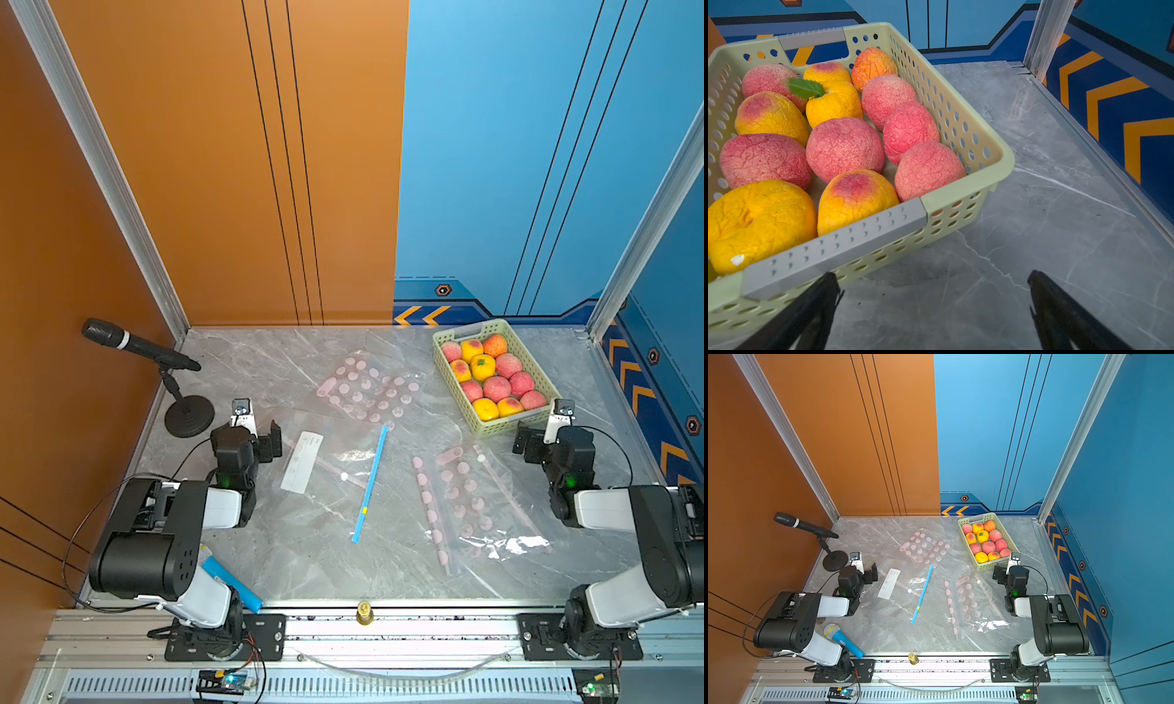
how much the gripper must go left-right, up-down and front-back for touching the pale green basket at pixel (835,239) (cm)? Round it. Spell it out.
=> Left by five centimetres; up by two centimetres; forward by zero centimetres.
